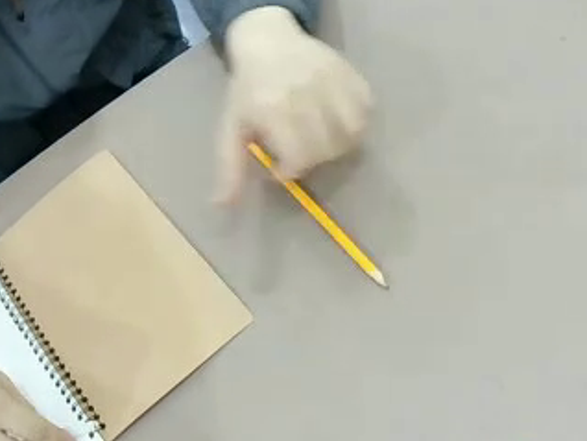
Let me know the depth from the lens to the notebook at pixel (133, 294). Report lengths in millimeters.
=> 496
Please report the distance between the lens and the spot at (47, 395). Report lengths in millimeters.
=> 470
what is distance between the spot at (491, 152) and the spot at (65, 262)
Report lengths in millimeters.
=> 346
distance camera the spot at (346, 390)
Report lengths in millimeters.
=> 443
